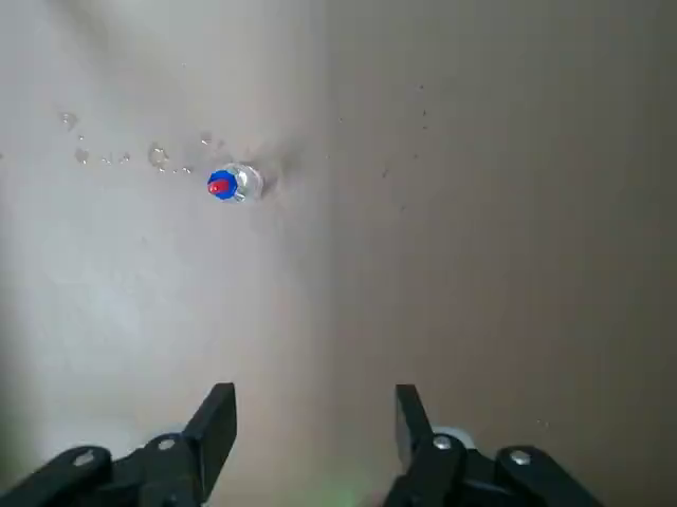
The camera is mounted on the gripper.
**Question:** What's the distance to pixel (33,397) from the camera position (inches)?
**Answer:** 27.2

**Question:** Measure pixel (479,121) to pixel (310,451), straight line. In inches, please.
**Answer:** 22.8

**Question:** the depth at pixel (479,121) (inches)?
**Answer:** 22.6

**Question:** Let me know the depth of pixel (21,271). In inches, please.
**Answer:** 25.7

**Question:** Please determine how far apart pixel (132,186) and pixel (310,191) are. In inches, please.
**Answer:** 10.7

